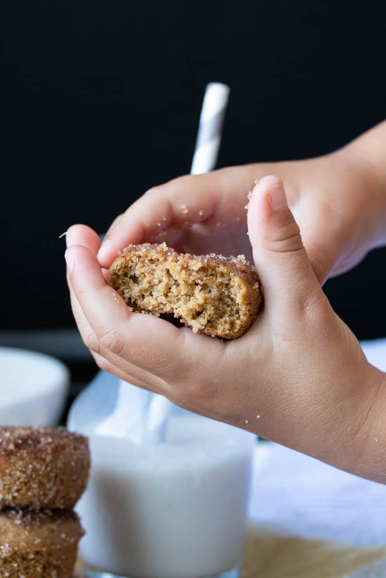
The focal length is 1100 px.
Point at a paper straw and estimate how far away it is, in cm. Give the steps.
Pixel: (198, 166)
Edge pixels: (155, 440), (218, 82)
Span in the image = sqrt((218 - 155)**2 + (440 - 82)**2) = 364 px
Physical span ~ 14.5 cm
Depth = focal length * physical span / span in the image = 1100 * 14.5 / 364 = 43.8 cm
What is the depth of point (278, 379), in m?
0.34
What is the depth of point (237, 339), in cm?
32.8
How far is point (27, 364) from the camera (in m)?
0.59
